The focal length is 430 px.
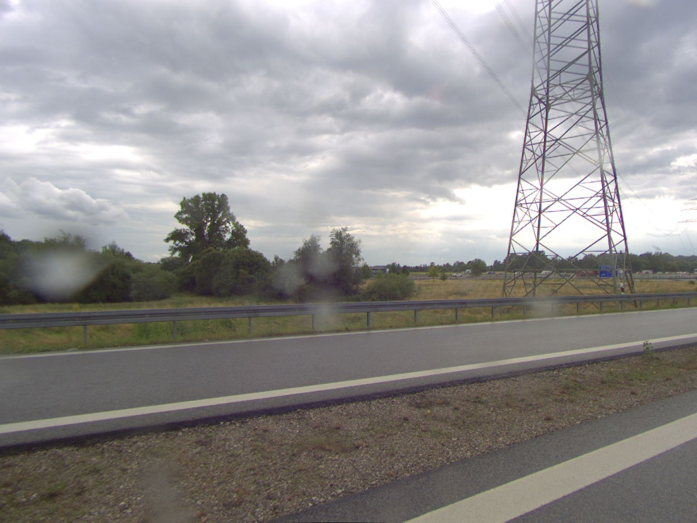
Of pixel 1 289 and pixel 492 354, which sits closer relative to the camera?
pixel 492 354

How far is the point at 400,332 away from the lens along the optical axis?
10882 mm

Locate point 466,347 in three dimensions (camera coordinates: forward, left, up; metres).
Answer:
(8.79, -2.39, -1.68)

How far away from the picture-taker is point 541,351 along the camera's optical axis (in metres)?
8.15

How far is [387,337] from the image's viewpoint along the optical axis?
1028 centimetres

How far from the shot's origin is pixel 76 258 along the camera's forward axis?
59750 mm

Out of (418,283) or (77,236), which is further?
(77,236)

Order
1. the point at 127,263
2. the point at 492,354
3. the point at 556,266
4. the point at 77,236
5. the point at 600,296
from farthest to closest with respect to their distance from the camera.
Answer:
the point at 77,236
the point at 127,263
the point at 556,266
the point at 600,296
the point at 492,354

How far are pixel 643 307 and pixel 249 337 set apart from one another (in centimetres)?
1964

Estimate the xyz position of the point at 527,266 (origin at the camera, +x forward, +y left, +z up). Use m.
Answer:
(42.36, -17.45, -0.48)

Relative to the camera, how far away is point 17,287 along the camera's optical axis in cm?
5694

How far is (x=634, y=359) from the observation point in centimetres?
778

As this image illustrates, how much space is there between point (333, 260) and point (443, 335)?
4921 centimetres

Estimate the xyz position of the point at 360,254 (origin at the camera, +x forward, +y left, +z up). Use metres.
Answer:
(61.15, -1.58, 0.95)

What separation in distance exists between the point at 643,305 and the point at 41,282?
229 feet

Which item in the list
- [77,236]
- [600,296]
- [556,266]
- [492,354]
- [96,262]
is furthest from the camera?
[77,236]

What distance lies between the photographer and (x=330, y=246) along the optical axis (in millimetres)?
61068

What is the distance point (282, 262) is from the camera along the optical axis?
61814mm

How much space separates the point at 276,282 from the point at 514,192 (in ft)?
112

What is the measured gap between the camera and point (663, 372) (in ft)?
21.6

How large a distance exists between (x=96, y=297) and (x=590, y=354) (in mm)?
63217

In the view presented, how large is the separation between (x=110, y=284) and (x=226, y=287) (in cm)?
1624

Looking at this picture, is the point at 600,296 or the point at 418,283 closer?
the point at 600,296
